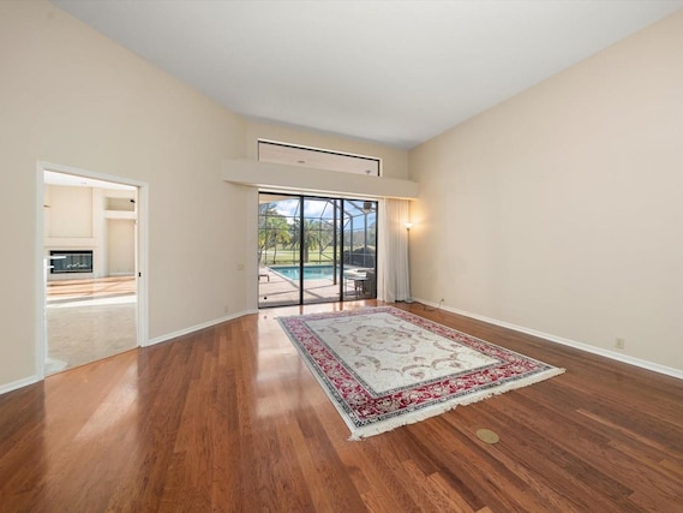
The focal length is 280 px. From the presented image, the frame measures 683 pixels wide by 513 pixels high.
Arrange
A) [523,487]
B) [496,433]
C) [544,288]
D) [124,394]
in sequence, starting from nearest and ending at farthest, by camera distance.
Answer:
[523,487] → [496,433] → [124,394] → [544,288]

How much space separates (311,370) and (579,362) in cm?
314

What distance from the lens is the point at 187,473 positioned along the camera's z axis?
67.1 inches

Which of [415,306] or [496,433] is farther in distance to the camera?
[415,306]

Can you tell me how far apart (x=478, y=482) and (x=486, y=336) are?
2.88 meters

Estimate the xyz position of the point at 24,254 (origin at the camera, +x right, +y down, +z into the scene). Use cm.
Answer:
(-306, -2, 293)

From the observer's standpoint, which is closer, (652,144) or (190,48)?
(652,144)

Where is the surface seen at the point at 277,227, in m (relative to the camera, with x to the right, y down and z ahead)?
(-1.39, -0.64, 6.36)

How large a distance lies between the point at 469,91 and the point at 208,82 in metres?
4.03

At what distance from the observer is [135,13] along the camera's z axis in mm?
3099

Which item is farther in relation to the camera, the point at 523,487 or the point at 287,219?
the point at 287,219

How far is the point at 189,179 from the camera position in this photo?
14.6 feet

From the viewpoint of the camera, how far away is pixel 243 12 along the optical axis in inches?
119

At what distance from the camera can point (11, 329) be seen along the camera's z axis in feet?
9.37

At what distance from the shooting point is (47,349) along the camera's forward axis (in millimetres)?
3810

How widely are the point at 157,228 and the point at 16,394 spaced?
215cm

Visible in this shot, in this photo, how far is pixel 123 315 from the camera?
215 inches

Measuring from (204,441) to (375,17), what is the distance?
414 centimetres

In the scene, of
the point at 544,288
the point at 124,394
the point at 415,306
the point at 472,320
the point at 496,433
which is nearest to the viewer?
the point at 496,433

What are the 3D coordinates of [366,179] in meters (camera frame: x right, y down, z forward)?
(0.58, -1.68, 6.13)

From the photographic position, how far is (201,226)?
4700mm

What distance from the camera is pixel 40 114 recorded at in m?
2.99

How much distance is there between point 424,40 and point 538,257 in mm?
3357
